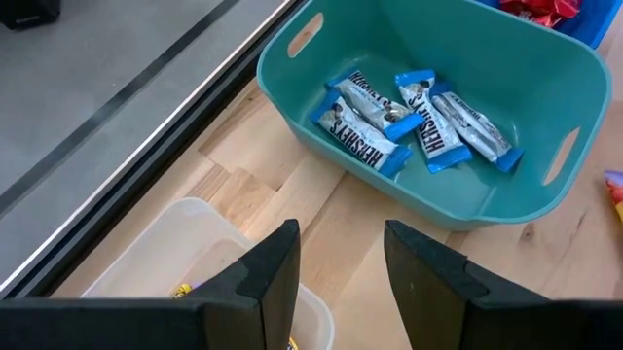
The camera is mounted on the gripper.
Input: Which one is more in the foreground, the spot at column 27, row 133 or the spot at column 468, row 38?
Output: It looks like the spot at column 468, row 38 is nearer.
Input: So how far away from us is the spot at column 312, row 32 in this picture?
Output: Looks like 274 mm.
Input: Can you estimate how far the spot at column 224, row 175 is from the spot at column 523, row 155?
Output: Just about 245 mm.
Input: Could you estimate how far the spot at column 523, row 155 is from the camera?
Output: Its depth is about 247 mm.
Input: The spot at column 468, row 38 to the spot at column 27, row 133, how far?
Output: roughly 1788 mm
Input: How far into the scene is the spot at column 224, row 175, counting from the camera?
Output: Estimated at 274 mm.
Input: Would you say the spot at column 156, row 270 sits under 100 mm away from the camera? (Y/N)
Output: N
